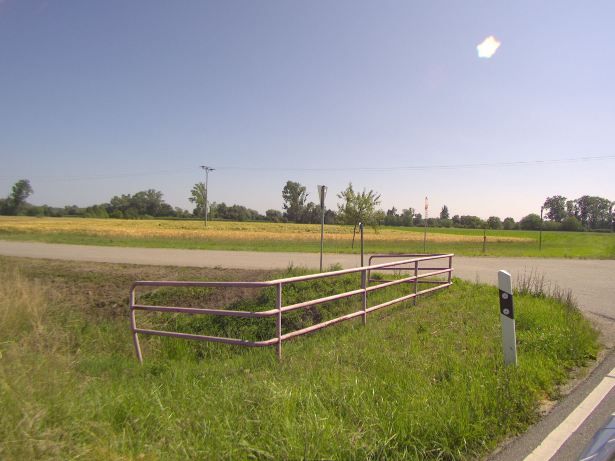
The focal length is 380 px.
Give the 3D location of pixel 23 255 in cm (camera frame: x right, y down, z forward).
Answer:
(-1258, 108, 1730)

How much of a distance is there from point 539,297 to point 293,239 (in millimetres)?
28669

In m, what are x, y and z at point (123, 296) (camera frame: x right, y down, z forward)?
(-6.04, 2.09, 12.79)

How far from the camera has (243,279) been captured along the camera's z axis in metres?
12.7

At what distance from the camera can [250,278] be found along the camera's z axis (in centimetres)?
1276

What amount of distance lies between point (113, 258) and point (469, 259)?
51.5ft

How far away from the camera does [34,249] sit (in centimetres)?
2029

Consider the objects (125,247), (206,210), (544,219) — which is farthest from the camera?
(206,210)

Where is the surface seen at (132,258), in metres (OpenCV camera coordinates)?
(-7.51, 1.17, 16.64)

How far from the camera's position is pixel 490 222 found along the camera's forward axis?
1102 inches

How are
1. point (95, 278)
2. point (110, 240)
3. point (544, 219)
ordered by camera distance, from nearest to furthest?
point (95, 278) → point (110, 240) → point (544, 219)

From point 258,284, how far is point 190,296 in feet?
7.12

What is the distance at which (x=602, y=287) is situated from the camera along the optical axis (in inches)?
376

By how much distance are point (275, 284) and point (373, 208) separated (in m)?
16.1

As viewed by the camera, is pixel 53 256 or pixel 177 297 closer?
pixel 177 297

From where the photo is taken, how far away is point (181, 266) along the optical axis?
1447 centimetres

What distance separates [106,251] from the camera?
776 inches

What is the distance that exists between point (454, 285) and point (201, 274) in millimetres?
8377

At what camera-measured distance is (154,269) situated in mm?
14339

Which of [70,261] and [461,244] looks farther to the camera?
[461,244]

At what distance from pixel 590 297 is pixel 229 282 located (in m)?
9.74

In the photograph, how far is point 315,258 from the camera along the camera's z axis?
16984 mm

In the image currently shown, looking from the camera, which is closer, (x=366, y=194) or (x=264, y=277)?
(x=264, y=277)
